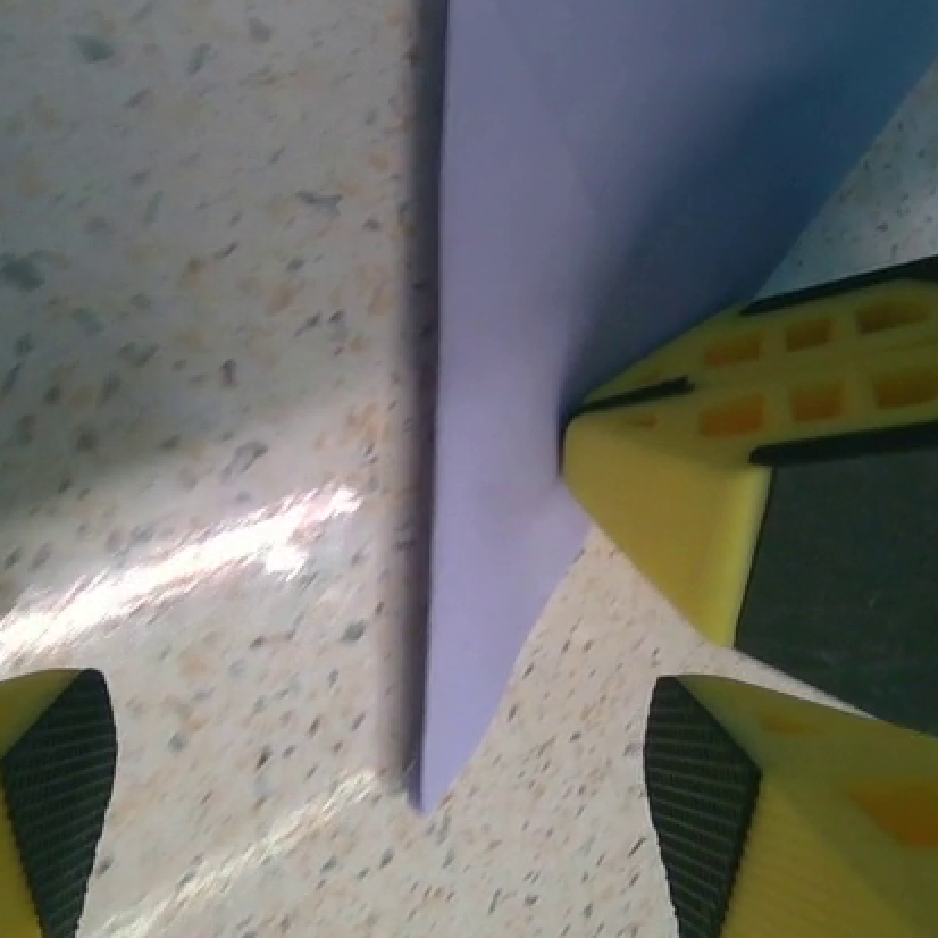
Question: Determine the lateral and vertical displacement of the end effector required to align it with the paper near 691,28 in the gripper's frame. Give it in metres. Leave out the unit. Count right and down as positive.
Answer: 0.052, -0.060

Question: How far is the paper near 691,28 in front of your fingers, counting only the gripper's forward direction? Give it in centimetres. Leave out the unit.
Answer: 9.5

